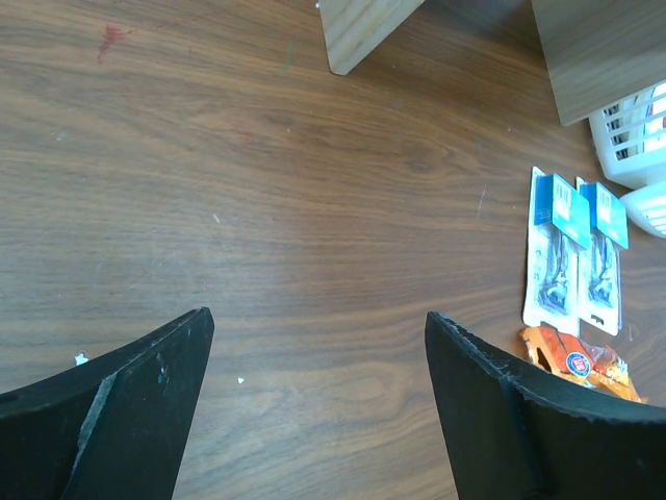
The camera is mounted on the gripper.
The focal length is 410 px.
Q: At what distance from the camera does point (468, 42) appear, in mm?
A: Approximately 469 millimetres
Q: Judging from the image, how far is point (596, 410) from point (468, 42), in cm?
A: Approximately 50.0 centimetres
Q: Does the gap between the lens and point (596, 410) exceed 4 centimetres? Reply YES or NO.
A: YES
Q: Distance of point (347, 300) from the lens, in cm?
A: Approximately 30.7 centimetres
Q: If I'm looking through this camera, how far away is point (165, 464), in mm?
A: Approximately 108 millimetres
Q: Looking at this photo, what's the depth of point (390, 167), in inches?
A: Approximately 14.1 inches
